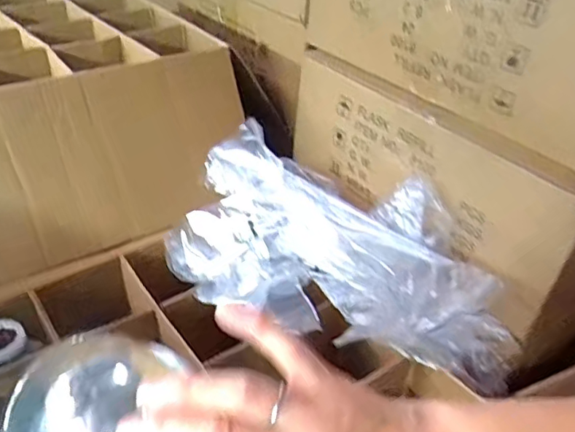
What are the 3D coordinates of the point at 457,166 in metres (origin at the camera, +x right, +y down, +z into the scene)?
(0.201, -0.058, 0.655)

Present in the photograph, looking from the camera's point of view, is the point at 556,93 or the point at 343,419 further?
the point at 556,93

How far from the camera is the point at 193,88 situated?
2.580 ft

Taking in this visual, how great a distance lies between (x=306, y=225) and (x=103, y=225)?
0.888 ft

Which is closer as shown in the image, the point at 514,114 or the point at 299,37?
the point at 514,114

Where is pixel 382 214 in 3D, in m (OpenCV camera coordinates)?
(0.119, -0.002, 0.693)

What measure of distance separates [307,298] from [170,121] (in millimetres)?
312

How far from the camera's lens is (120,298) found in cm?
78.2

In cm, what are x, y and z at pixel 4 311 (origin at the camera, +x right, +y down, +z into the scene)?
(-34.2, 11.5, 67.5)

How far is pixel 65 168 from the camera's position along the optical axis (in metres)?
0.704

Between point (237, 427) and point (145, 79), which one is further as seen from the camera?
point (145, 79)

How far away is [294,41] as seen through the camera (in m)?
0.901

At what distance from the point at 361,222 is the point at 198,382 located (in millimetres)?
452

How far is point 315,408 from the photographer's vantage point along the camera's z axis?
0.262 metres

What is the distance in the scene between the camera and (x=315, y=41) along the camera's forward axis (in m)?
0.848

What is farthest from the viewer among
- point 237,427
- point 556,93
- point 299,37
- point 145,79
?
point 299,37

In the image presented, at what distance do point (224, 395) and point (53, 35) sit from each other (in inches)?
35.90

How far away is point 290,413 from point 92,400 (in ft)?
0.402

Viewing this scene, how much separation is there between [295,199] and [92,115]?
283 mm

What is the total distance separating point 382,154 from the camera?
747 millimetres

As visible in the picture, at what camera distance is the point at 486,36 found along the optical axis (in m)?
0.600

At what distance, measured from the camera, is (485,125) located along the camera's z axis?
649 millimetres

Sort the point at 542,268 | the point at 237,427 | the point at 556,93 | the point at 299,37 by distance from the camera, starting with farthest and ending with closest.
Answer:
1. the point at 299,37
2. the point at 542,268
3. the point at 556,93
4. the point at 237,427
